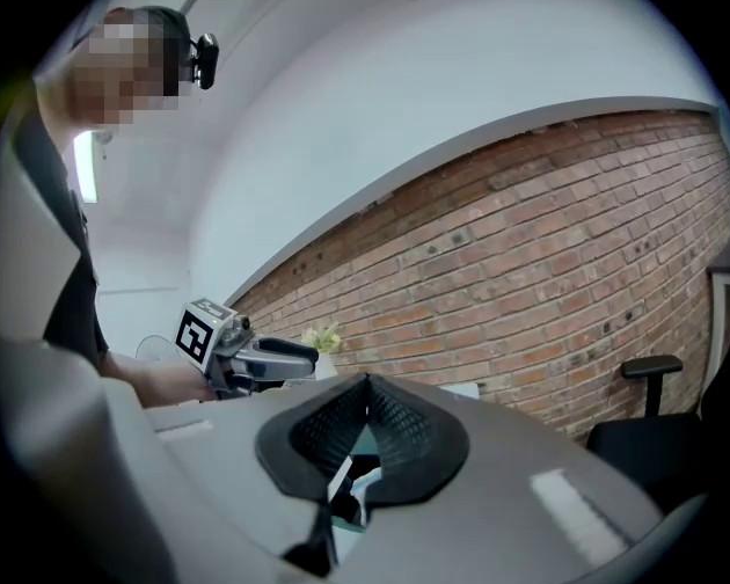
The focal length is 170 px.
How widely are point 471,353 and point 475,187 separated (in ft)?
1.70

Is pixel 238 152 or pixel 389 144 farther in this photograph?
pixel 238 152

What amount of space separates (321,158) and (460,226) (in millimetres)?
545

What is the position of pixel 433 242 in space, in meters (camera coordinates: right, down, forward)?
(0.216, -0.155, 0.514)

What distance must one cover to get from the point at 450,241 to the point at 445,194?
0.16m

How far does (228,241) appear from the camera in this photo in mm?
994

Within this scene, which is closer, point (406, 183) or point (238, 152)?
point (406, 183)

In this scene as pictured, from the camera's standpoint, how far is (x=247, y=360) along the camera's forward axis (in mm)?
186

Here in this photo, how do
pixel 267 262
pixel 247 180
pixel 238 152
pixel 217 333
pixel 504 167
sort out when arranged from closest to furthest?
pixel 217 333 → pixel 504 167 → pixel 267 262 → pixel 247 180 → pixel 238 152

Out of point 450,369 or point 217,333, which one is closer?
point 217,333

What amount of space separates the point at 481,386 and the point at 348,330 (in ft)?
1.74

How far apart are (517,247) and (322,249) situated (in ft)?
2.36

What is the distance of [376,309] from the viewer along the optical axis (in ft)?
2.09

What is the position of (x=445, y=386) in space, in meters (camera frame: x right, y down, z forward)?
(0.272, 0.323, 0.519)

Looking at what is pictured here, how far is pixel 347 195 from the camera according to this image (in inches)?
19.87

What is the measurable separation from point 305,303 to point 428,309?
0.58 m

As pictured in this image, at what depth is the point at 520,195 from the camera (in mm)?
363

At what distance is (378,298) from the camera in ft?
2.07

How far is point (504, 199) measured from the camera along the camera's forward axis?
0.39m

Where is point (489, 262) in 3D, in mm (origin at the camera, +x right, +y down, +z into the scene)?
(359, -85, 435)

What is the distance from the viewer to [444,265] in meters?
0.51

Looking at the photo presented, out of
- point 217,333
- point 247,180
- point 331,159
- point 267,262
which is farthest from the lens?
point 247,180

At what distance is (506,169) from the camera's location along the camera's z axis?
37.0 centimetres
